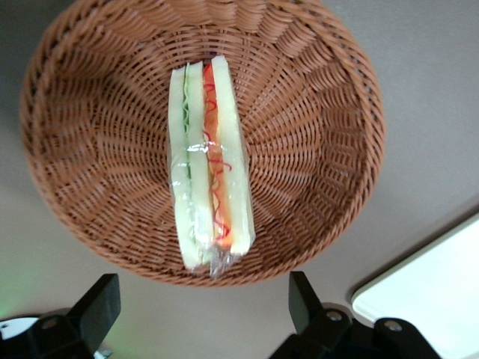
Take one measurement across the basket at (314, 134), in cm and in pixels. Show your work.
Physical size ≈ 28.2 cm
Opposite edges: (23, 143), (383, 143)
Size in pixels = 383 - 23 = 360 px
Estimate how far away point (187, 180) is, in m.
0.20
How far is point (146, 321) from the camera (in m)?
0.45
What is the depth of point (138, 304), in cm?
42.1
